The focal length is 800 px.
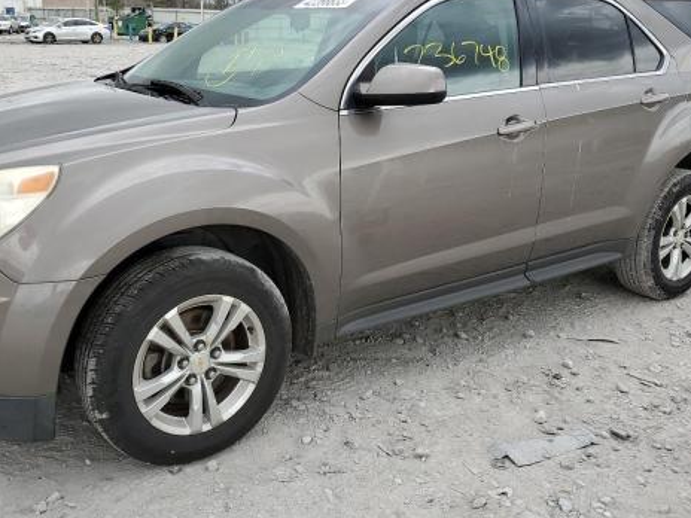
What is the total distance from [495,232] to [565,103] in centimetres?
72

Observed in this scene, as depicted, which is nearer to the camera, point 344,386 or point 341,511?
point 341,511

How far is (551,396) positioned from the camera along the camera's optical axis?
141 inches

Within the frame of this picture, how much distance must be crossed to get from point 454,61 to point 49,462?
2.32 meters

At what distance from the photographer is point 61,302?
249 cm

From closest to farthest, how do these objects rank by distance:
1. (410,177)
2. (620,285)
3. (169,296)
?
(169,296), (410,177), (620,285)

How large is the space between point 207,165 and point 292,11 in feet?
3.90

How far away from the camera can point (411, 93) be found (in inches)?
118

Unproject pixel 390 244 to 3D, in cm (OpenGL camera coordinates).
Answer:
(18, 6, -325)

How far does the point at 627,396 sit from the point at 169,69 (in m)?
2.56

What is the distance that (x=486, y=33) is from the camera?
3.60 meters

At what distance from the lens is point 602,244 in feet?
13.8

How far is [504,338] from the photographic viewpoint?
415 cm

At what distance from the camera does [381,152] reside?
3.14 meters

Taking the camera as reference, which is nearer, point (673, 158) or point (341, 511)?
point (341, 511)

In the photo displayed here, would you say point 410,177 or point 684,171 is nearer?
point 410,177

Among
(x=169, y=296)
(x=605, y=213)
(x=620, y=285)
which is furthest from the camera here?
(x=620, y=285)

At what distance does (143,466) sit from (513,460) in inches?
54.1

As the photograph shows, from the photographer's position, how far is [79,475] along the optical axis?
2.90 metres

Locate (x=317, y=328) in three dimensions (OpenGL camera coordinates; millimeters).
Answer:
(-110, -274, -3190)

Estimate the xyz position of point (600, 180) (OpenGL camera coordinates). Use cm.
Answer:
(126, 39, -399)

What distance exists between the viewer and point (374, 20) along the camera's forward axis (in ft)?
10.6

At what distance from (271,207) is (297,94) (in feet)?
1.59
